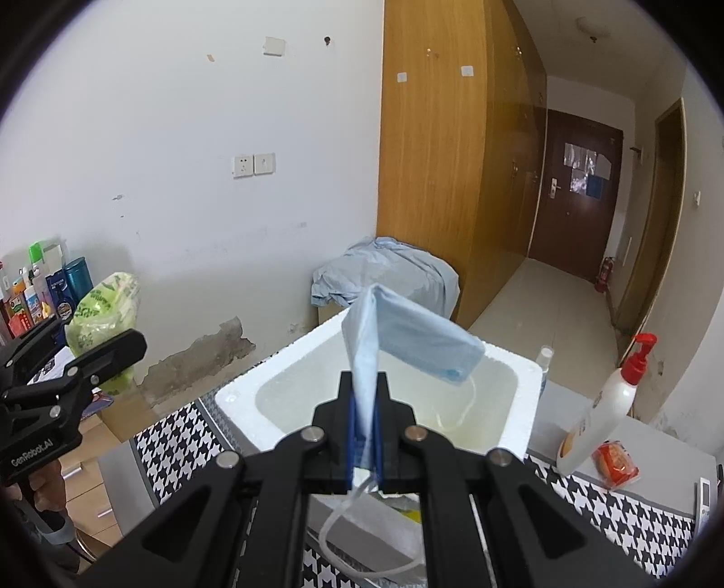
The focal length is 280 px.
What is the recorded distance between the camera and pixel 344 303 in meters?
1.197

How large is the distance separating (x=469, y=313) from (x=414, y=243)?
58.4 cm

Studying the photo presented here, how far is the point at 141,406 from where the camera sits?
2.758 ft

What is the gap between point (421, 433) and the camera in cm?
8.0

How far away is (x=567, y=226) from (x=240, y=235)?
11.645 ft

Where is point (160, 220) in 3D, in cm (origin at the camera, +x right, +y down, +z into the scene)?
(-67.6, -29.1, 71.6)

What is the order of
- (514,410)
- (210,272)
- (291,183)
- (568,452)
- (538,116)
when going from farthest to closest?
(538,116)
(291,183)
(210,272)
(568,452)
(514,410)

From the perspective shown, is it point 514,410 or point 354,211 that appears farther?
point 354,211

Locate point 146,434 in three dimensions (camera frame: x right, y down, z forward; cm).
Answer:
(-29.8, 17.5, 26.6)

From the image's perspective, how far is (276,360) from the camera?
190mm

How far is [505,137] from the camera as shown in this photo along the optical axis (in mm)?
1190

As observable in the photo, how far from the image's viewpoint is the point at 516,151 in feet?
4.718

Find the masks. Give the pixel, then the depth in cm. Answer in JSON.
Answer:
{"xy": [407, 339], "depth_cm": 14.3}

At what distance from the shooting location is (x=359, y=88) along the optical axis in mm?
1061

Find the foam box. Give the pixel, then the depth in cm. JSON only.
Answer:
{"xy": [281, 358], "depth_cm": 19.2}

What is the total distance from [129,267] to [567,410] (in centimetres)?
119.0

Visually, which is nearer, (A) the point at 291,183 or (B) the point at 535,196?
(A) the point at 291,183

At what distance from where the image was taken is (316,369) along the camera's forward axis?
204mm

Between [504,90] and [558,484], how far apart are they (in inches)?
65.76
